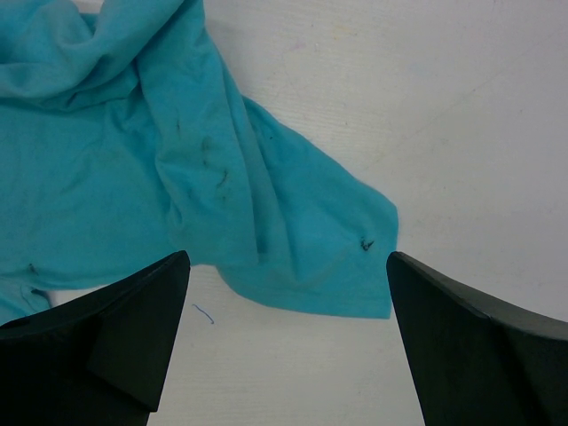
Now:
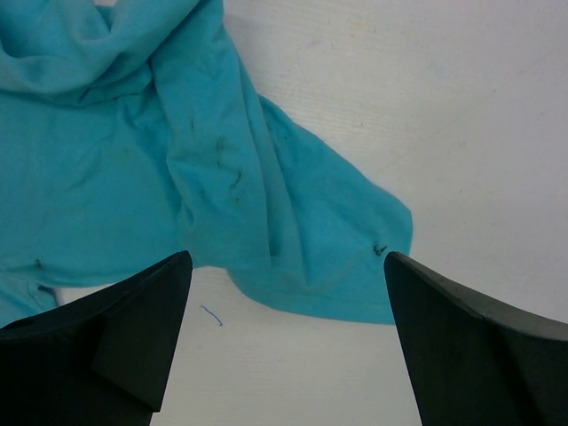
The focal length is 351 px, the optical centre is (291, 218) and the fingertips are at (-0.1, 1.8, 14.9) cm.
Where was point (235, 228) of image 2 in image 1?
[223, 225]
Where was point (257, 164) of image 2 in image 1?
[242, 163]
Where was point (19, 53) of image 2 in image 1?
[5, 60]
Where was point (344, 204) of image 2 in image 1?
[331, 201]
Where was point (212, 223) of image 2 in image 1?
[200, 221]
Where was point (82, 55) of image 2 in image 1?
[66, 60]
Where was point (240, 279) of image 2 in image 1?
[230, 276]
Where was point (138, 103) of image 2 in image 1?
[126, 107]
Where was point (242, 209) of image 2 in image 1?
[229, 207]
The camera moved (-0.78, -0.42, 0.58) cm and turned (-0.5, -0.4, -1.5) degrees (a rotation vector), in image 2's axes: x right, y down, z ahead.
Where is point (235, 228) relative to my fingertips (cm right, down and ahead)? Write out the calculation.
Match in image 1: (223, 225)
Lens distortion: small
Corrected for the turn = (223, 225) rotated by (0.5, 0.4, 1.5) degrees = (225, 220)
Parallax in x = 225 - 235 = -10 px
Pixels from centre = 225 - 291 = -66 px
Depth = (focal length * move right - pixels from centre * move ahead) / parallax = (351 * (-0.78) - (-66) * 0.58) / (-10) = (-273.78 - (-38.28)) / (-10) = -235.5 / (-10) = 23.6 cm
Right of the camera = (x - centre x) * depth / focal length = (235 - 291) * 23.6 / 351 = -3.8 cm
Down from the camera = (y - centre y) * depth / focal length = (228 - 218) * 23.6 / 351 = 0.7 cm
Offset = (right, down, depth) - fingertips = (-3.8, 0.7, 23.6) - (-0.1, 1.8, 14.9) = (-3.7, -1.1, 8.7) cm
Between the fingers? no
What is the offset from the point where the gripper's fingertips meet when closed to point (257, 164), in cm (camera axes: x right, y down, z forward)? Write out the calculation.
Match in image 1: (242, 163)
Lens distortion: small, but the shift is too small to rely on once the turn is undone
Estimated depth ~ 22.5 cm
Right of the camera = (x - centre x) * depth / focal length = (257 - 291) * 22.5 / 351 = -2.2 cm
Down from the camera = (y - centre y) * depth / focal length = (164 - 218) * 22.5 / 351 = -3.5 cm
Offset = (right, down, depth) - fingertips = (-2.2, -3.5, 22.5) - (-0.1, 1.8, 14.9) = (-2.1, -5.3, 7.6) cm
Between the fingers? no
